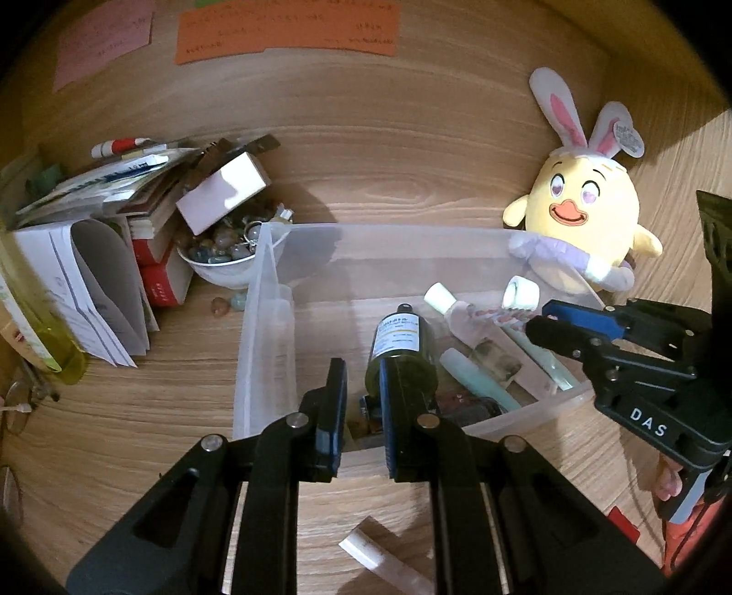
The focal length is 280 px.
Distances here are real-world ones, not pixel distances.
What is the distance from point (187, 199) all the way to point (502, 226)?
383 millimetres

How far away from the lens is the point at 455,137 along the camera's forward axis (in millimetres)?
267

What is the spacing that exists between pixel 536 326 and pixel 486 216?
0.249m

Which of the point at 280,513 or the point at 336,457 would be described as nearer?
the point at 280,513

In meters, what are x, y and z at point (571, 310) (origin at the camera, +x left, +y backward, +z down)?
(-0.131, -0.144, 0.009)

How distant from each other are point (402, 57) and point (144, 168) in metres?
0.243

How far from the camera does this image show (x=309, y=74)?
0.196 metres

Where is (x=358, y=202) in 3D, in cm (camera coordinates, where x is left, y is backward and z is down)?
(0.8, -30.1, -10.5)

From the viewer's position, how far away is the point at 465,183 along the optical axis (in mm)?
310

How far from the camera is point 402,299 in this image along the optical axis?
0.260 meters

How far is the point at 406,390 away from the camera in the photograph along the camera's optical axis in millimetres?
94

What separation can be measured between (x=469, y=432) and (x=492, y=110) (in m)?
0.322

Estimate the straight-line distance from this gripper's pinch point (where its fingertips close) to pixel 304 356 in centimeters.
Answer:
8.8

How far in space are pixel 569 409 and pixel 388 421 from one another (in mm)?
202

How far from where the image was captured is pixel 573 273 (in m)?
0.209

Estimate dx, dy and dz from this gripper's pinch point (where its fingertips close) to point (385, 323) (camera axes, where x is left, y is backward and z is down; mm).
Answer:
(-13, -49, -17)

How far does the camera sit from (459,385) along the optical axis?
184 mm

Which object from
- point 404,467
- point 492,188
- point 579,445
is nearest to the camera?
point 404,467

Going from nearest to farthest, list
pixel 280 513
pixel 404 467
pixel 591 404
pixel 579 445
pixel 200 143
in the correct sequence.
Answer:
1. pixel 280 513
2. pixel 404 467
3. pixel 579 445
4. pixel 591 404
5. pixel 200 143

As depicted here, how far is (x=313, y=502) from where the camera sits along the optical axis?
12.9 centimetres

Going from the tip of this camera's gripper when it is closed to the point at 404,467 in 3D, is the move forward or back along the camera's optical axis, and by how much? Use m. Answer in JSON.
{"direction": "back", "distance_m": 0.064}

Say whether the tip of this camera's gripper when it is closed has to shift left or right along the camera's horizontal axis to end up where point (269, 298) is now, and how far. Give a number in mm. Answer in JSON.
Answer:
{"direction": "left", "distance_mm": 60}

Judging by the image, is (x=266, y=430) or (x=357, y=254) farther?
(x=357, y=254)

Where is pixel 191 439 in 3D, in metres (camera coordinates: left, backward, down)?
(0.116, -0.143, 0.095)

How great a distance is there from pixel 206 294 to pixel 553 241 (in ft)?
1.150

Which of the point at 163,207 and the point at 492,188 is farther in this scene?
the point at 492,188

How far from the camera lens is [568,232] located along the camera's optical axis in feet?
0.777
